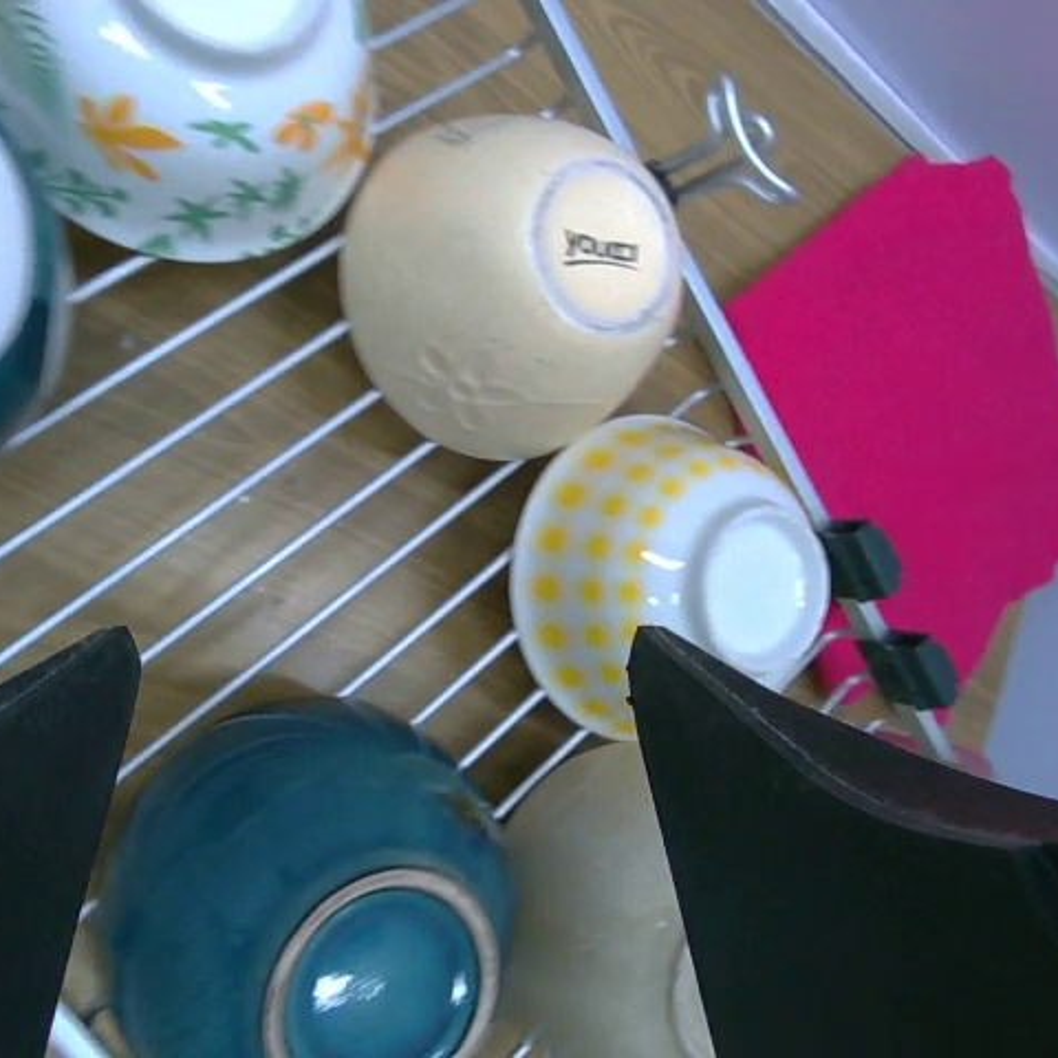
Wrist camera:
Query: On the screen, to get to the cream bowl seen at [508, 274], which vertical direction does the yellow-dotted bowl seen at [662, 574] need to take?
1. up
2. down
Result: 1.
Query: From the camera's view, to reach the yellow-dotted bowl seen at [662, 574], which way must the floral bowl seen at [177, 100] travel horizontally?
1. right
2. left
Result: 1.
Query: width of the cream bowl seen at [508, 274] more than 3.2 in?
1. No
2. Yes
Result: 2.
Query: Horizontal direction for moving the yellow-dotted bowl seen at [662, 574] to the teal bowl seen at [300, 884]? (left/right)
1. right
2. left
Result: 2.
Query: For a robot that picked up the cream bowl seen at [508, 274], which way would it carry it to reach the floral bowl seen at [177, 100], left or right in the frame?
1. left
2. right
Result: 1.
Query: With the yellow-dotted bowl seen at [662, 574] as the fixed target, is the teal bowl seen at [300, 884] moved down or up in the image?
1. up
2. down
Result: 1.
